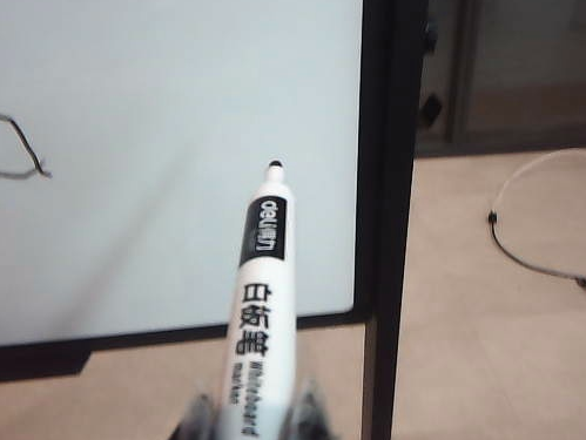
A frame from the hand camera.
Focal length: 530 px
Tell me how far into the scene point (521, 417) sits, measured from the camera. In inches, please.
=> 47.1
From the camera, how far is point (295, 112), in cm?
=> 36.9
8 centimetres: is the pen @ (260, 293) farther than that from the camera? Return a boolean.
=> true
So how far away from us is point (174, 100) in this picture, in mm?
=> 357
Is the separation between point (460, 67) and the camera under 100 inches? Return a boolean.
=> true
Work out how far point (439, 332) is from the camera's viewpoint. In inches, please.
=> 56.1
